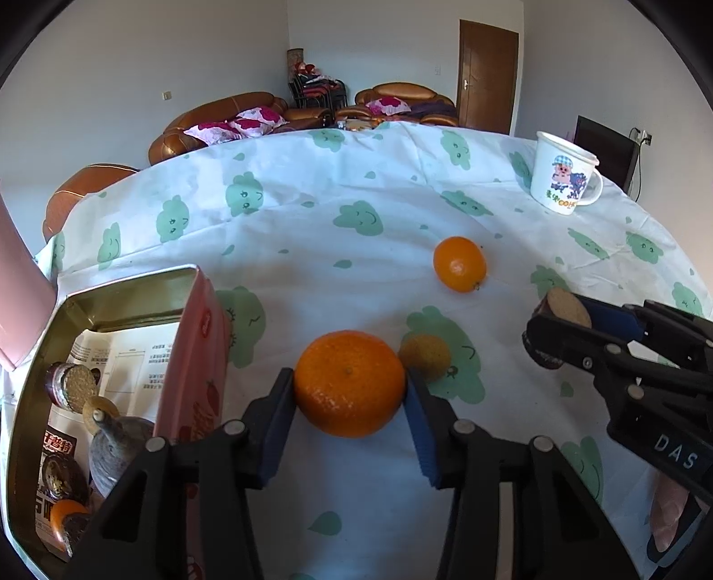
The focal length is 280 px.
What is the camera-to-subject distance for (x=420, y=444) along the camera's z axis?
0.260 feet

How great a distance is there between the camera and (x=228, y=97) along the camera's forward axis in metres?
2.257

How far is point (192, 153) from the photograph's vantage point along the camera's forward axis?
27.6cm

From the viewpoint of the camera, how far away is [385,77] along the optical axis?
3.154 meters

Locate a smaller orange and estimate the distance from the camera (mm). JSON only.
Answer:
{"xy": [460, 264], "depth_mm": 170}

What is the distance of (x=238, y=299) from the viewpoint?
0.579 ft

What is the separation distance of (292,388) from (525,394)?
12.5 centimetres

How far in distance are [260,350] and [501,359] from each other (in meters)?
0.141

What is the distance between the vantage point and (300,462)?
0.105m

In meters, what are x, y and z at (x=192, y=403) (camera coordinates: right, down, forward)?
(-0.071, 0.048, 0.096)

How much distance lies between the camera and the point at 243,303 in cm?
17.4

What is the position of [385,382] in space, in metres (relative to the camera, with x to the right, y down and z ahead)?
(0.011, 0.034, 0.098)

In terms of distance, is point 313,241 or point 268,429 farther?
point 313,241

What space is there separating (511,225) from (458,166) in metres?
0.129

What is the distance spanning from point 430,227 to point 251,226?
0.167 m

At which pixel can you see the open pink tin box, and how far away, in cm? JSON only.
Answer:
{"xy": [196, 358], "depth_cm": 10.9}

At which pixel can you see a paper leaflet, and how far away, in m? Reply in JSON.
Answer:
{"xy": [128, 362], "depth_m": 0.136}

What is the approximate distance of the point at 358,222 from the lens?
0.249 meters

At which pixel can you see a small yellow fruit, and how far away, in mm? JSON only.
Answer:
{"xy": [425, 356], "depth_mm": 125}

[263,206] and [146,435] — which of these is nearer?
[146,435]

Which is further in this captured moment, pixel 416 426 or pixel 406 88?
pixel 406 88
